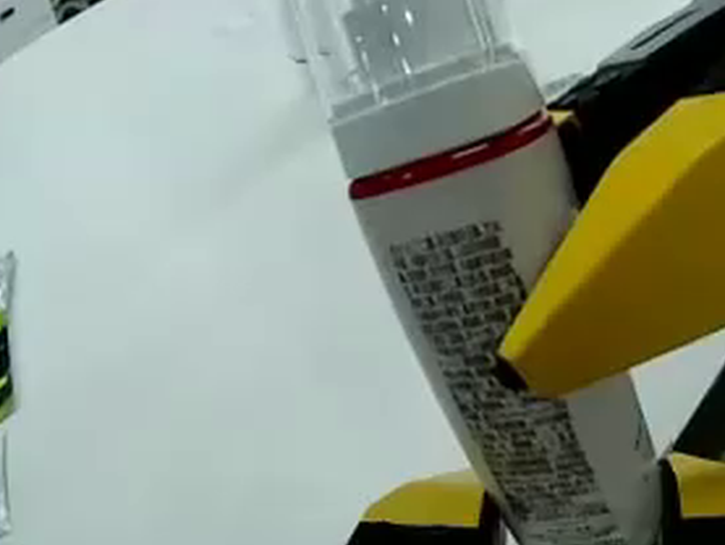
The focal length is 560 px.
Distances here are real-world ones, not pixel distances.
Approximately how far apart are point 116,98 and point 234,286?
14.20 inches

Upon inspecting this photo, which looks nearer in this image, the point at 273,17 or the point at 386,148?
the point at 386,148

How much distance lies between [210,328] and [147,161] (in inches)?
8.03

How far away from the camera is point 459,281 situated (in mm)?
72

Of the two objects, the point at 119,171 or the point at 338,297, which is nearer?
the point at 338,297

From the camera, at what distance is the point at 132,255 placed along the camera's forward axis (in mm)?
349

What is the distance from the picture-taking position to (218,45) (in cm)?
56.7

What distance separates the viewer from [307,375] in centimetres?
25.6

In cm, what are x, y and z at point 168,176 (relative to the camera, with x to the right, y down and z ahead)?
(-15.3, -6.6, 40.3)

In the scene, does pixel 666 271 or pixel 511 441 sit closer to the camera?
pixel 666 271

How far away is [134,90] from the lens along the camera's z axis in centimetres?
54.2

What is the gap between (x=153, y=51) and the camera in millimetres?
615

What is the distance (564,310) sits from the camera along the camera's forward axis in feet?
0.20

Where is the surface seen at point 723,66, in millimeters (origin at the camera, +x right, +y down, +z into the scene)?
(52, -31, 65)

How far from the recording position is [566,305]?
5.9 centimetres

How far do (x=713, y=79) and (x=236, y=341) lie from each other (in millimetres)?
253

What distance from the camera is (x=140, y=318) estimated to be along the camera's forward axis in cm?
30.9

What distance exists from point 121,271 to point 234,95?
200 mm

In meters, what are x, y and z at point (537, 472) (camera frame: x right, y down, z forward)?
(0.026, 0.032, 0.081)

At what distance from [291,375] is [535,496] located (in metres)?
0.18

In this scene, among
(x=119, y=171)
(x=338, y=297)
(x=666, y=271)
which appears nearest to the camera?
(x=666, y=271)

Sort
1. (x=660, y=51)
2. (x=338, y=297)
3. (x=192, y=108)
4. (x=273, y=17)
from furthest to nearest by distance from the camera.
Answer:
(x=273, y=17), (x=192, y=108), (x=338, y=297), (x=660, y=51)

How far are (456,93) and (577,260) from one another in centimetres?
2.5
